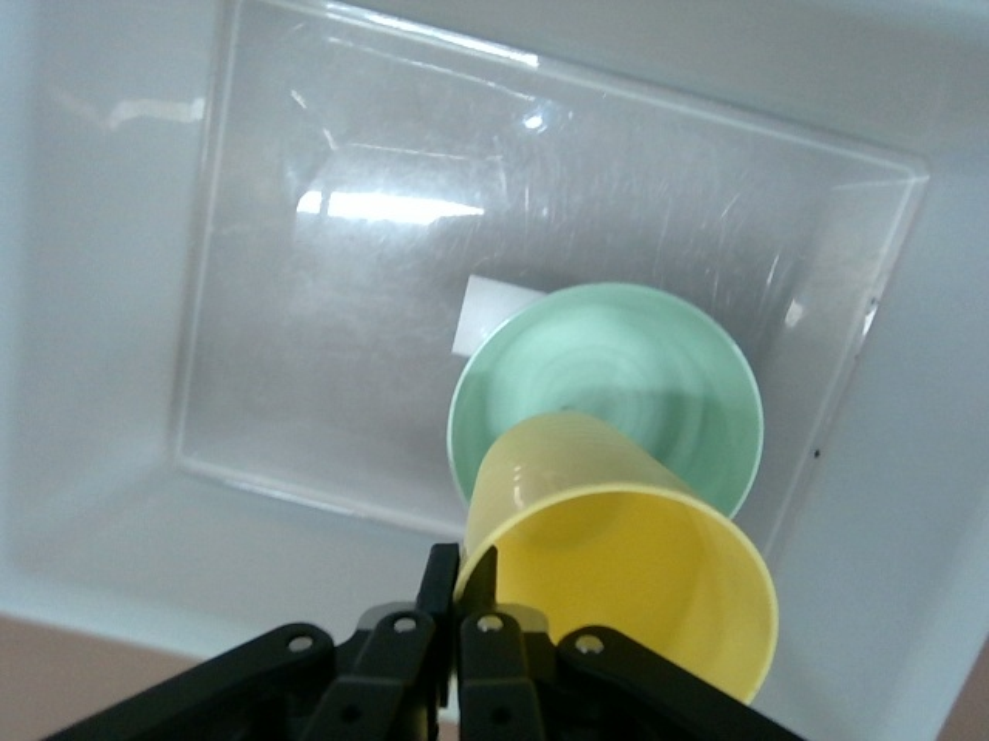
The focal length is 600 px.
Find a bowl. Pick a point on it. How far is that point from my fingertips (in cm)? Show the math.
Where the fingertips would meet: pixel (461, 603), depth ≈ 16.4 cm
Bowl: pixel (595, 378), depth ≈ 27.5 cm
Ahead = object depth - fingertip depth = 27.5 - 16.4 = 11.1 cm
Right of the fingertips ≈ 5.4 cm
Down from the fingertips ≈ -6.1 cm
Total distance = sqrt(ahead^2 + right^2 + down^2) = sqrt(11.1^2 + 5.4^2 + (-6.1)^2) = 13.8 cm
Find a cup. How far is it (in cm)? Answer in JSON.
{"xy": [632, 564], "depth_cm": 20.0}
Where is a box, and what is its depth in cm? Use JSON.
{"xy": [93, 510], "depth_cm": 24.2}
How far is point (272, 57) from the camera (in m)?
0.25
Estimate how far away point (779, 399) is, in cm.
27.4
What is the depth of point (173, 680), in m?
0.10
